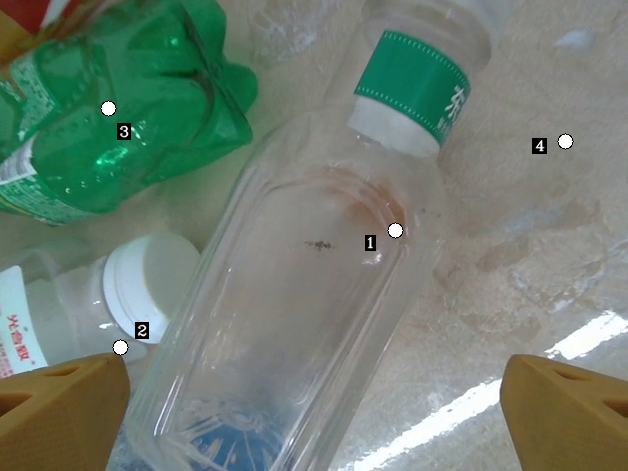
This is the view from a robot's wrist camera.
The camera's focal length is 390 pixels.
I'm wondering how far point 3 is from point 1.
roughly 9.4 centimetres
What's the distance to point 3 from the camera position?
The camera is 11.8 centimetres from point 3.
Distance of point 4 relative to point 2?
Best guess: 17.2 centimetres.
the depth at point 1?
Depth: 9.7 centimetres.
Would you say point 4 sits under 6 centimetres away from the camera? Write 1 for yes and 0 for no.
0
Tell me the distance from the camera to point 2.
Roughly 14.1 centimetres from the viewpoint.
